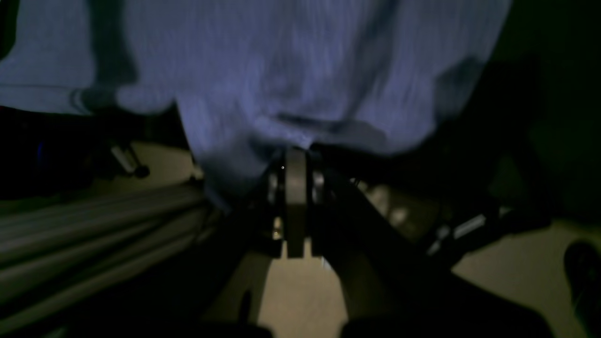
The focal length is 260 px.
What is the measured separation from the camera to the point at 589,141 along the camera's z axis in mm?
132

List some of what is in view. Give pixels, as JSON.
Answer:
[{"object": "cloth", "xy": [290, 70]}]

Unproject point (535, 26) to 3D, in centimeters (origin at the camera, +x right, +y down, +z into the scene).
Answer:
(12.3, -7.5, 13.2)

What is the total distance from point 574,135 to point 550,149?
12mm

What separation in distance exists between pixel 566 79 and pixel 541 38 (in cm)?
2.5

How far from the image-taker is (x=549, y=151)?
0.139 meters

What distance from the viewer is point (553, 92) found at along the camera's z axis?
0.440 feet

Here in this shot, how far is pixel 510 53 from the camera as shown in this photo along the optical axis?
0.451ft

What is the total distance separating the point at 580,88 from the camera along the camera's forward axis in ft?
0.427

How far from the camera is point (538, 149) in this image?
5.54 inches

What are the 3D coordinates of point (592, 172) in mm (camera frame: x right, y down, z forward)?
(155, 2, 134)

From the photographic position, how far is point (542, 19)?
5.16 inches

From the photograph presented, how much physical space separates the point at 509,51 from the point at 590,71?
0.039 meters

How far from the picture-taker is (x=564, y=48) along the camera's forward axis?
0.130m

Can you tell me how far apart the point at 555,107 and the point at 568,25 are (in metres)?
0.041
